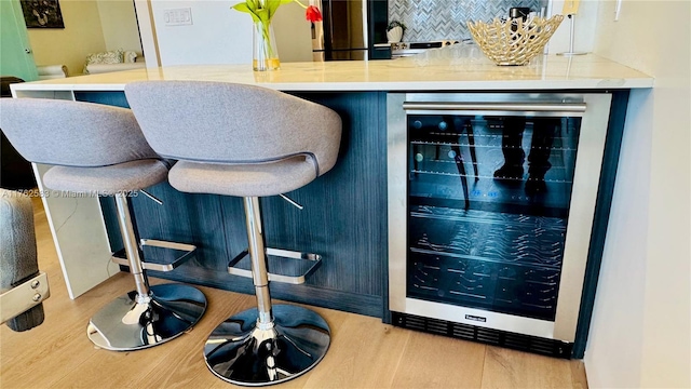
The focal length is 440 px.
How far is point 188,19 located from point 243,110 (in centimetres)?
214

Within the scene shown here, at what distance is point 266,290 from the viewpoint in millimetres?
1542

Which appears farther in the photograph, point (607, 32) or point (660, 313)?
point (607, 32)

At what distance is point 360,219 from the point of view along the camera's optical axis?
5.32 feet

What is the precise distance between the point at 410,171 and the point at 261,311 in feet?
2.36

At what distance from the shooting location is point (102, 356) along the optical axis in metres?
1.60

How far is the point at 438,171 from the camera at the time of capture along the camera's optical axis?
57.1 inches

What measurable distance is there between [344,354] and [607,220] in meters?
0.94

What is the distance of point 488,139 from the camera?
1.35 meters

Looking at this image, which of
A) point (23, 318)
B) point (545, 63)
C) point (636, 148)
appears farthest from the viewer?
point (545, 63)

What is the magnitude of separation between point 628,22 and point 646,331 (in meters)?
0.89

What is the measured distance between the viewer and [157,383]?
57.4 inches

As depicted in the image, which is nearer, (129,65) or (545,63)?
(545,63)

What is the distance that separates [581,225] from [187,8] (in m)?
2.62

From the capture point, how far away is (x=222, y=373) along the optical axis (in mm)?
1476

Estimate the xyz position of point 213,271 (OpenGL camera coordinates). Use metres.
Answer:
(-0.60, -0.35, -2.00)

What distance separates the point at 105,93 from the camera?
184 cm

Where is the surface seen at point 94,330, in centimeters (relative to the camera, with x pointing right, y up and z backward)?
(-99, -53, -174)

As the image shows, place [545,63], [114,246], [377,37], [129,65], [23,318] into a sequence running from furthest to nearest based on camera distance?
[129,65], [377,37], [114,246], [545,63], [23,318]

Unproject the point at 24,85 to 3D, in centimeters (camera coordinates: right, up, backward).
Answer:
(-126, 43, -174)

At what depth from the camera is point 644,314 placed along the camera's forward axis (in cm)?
92

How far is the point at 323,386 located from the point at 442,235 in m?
0.63
